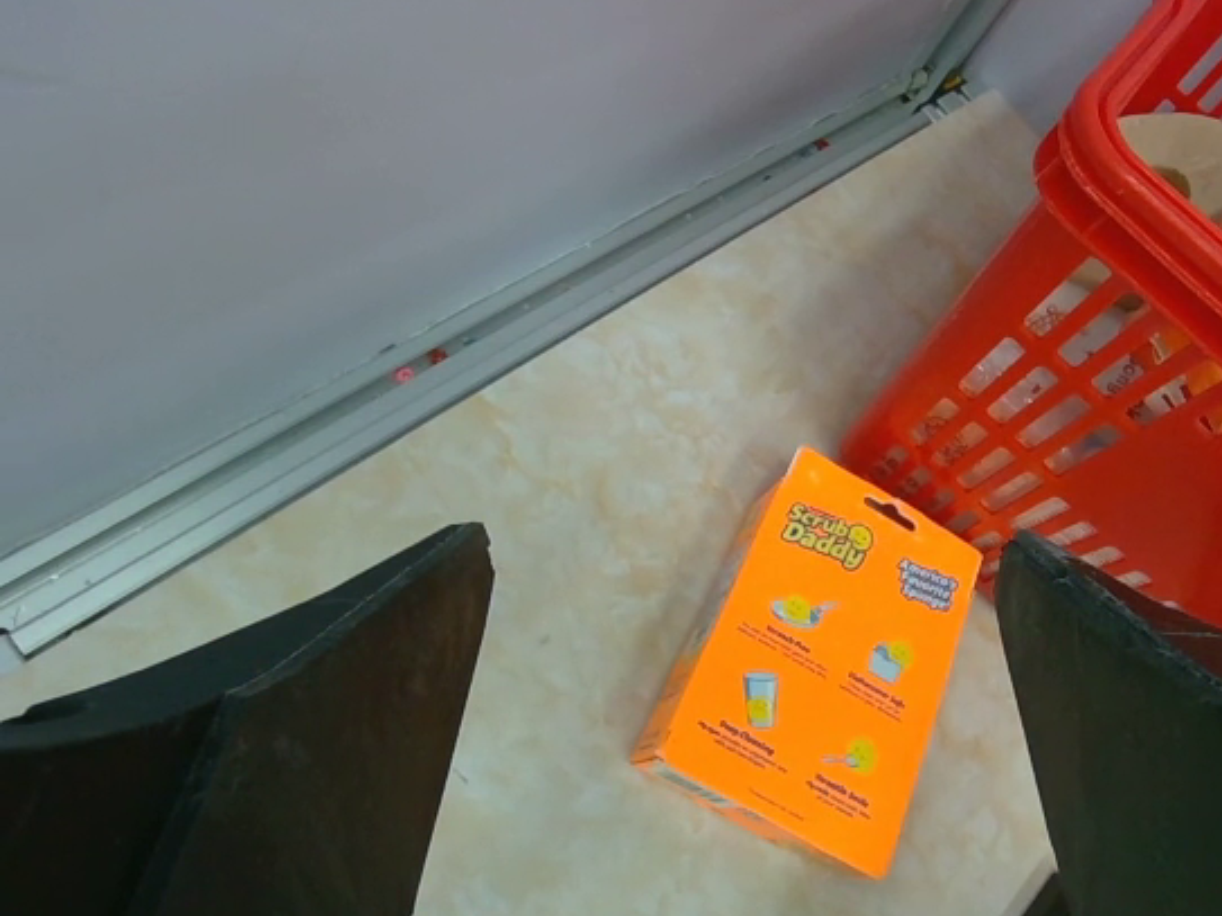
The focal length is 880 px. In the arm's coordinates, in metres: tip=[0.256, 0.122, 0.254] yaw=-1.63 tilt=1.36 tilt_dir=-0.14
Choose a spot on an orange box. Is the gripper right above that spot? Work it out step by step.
Orange box: at (793, 721)
Where the gripper would land: (520, 740)
Offset right in the picture ≈ 0.099 m
Offset up in the picture ≈ 0.008 m
Picture right, in the arm's axes = (cos(yaw), sin(yaw)) = (cos(-1.63), sin(-1.63)) = (-0.059, -0.998)
Picture up, in the arm's axes = (-sin(yaw), cos(yaw)) = (0.998, -0.059)
Move = offset right · picture right + offset up · picture up = 0.099 · (-0.059, -0.998) + 0.008 · (0.998, -0.059) = (0.002, -0.099) m
New position = tip + move = (0.256, 0.122) + (0.002, -0.099) = (0.258, 0.023) m
Length of the move = √(0.002² + (-0.099)²) = 0.099 m
Lined up (within 0.02 m)? 0.099 ≥ 0.02, so no
